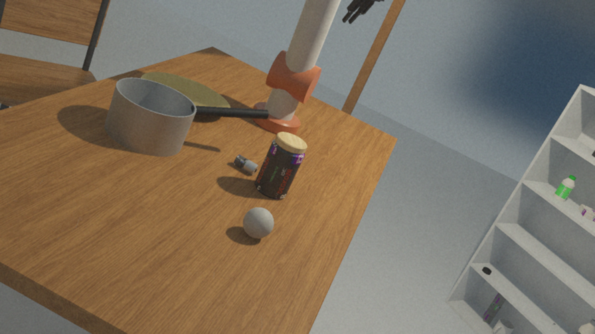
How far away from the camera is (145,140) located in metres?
1.267

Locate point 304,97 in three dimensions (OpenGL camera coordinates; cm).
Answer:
(1.8, 17.9, -164.2)

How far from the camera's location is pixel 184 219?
3.691 ft

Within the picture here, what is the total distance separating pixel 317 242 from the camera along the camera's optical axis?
1.247 meters

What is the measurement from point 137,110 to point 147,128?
0.134 feet

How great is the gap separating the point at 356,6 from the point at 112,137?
1.034 metres

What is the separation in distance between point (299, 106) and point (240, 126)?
389 millimetres

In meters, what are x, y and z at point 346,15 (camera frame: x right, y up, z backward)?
(0.158, 0.492, -2.064)

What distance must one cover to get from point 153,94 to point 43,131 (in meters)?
0.273

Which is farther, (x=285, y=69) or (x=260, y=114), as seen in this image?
(x=285, y=69)

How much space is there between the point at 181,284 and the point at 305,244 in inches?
12.81

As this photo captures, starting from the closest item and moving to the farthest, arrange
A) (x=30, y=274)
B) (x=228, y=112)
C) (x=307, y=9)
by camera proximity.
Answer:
(x=30, y=274), (x=228, y=112), (x=307, y=9)

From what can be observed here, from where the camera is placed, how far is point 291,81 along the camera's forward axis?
1632mm

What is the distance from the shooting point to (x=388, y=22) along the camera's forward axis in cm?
254.8

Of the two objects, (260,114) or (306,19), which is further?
(306,19)

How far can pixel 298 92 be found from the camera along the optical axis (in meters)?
1.640

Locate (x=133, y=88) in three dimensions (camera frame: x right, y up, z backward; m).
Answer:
(-0.353, 0.169, -1.366)

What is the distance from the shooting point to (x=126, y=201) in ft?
3.616

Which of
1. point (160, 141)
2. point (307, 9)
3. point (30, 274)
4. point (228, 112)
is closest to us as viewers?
point (30, 274)

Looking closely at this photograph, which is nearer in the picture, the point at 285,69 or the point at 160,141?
the point at 160,141

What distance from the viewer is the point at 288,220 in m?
1.282

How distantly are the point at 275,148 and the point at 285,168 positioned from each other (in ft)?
0.152

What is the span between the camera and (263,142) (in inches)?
62.69
